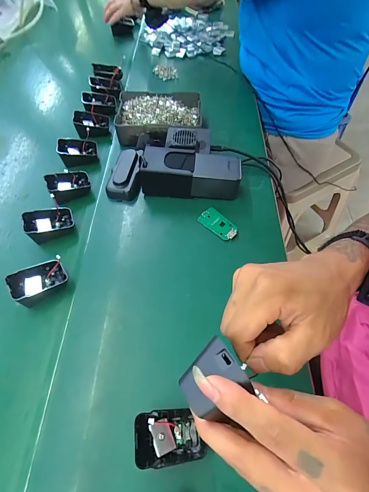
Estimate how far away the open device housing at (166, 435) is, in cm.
27.5
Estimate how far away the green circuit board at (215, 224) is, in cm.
43.5
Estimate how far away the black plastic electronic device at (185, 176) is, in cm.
45.7
